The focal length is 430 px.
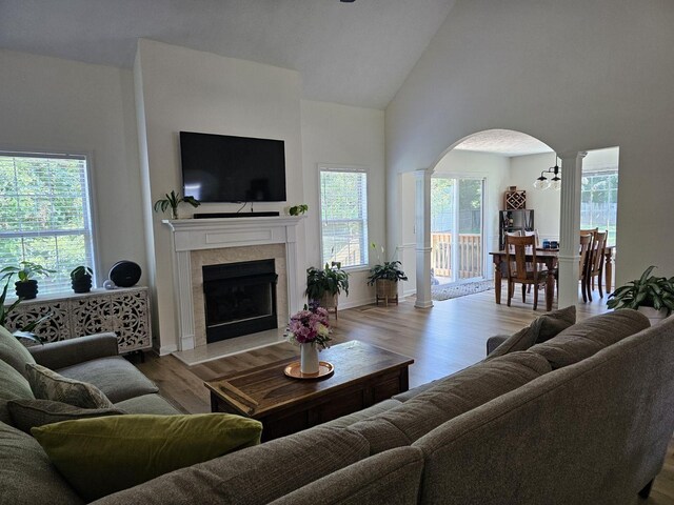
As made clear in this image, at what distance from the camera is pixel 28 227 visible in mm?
4113

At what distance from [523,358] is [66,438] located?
4.63 feet

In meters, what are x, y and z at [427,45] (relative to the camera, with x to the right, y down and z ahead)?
(1.23, -2.83, 5.88)

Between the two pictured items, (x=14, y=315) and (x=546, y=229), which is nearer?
(x=14, y=315)

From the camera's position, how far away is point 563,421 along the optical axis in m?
1.32

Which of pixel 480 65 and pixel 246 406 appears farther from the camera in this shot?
pixel 480 65

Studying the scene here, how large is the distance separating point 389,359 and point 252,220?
2667 millimetres

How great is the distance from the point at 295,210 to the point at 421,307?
2.48 m

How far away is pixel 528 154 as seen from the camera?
910cm

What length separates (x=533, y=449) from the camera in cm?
123

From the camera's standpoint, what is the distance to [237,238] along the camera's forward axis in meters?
4.84

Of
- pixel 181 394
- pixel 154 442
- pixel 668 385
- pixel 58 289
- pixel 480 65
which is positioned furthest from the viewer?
pixel 480 65

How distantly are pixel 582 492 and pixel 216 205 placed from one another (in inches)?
165

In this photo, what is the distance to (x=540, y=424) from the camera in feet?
4.06

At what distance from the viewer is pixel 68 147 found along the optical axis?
4.23m

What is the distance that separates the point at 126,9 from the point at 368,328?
414 centimetres

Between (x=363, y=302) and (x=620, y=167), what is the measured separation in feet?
12.4

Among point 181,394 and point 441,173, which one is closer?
point 181,394

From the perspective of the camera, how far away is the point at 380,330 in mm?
5230

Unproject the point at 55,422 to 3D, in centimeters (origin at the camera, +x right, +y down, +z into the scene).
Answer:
(-78, 47, 118)

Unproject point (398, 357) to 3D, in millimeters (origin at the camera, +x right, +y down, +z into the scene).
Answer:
(415, 705, 2893)

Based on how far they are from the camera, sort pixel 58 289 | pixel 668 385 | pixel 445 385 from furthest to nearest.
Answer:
1. pixel 58 289
2. pixel 668 385
3. pixel 445 385

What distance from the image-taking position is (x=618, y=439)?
63.4 inches
